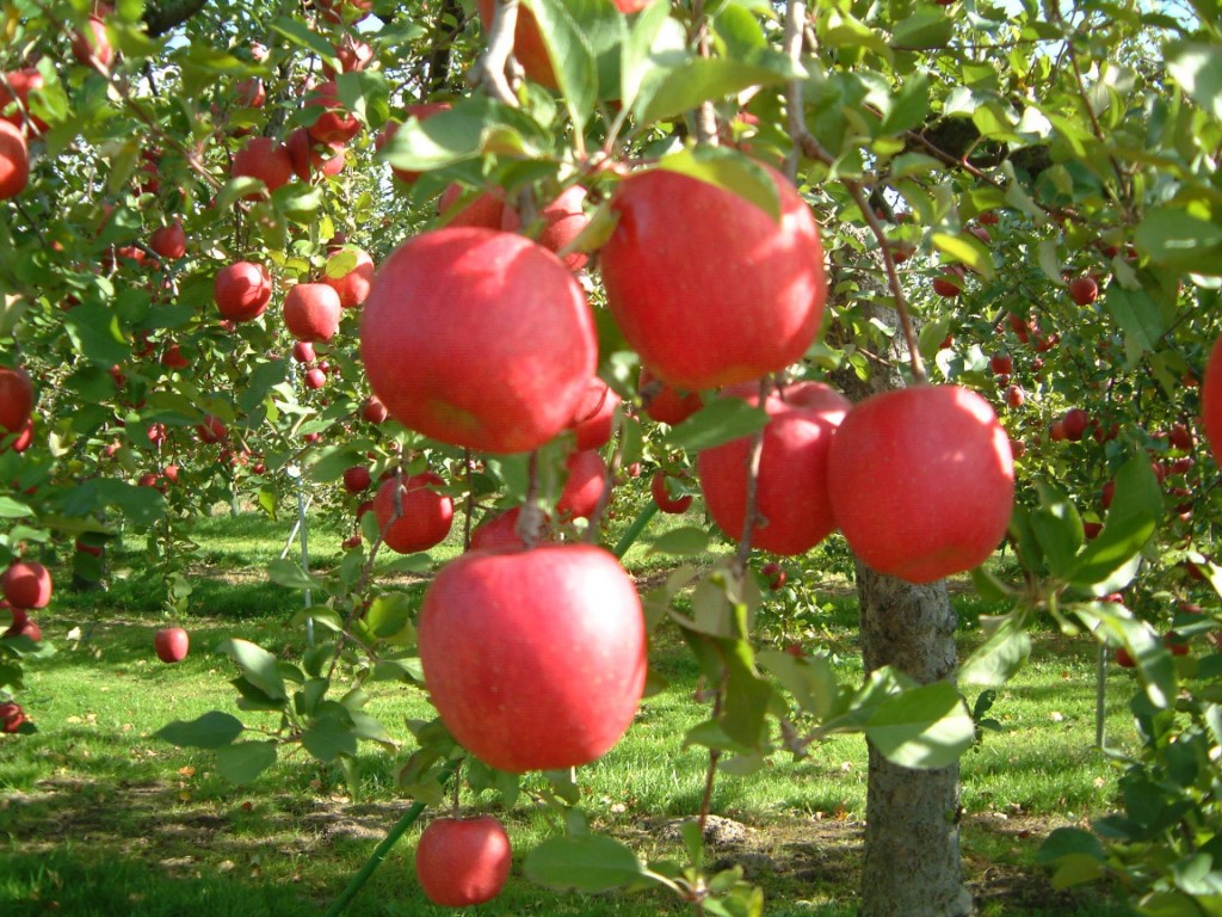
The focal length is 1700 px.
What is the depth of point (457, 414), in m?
0.626
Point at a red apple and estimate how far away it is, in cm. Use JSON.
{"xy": [480, 338], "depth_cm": 61.1}
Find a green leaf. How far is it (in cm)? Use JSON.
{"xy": [715, 82], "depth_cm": 62.0}
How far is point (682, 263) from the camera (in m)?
0.643
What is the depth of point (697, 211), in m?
0.646
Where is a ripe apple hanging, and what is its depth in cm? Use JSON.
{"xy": [713, 278], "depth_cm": 64.6}
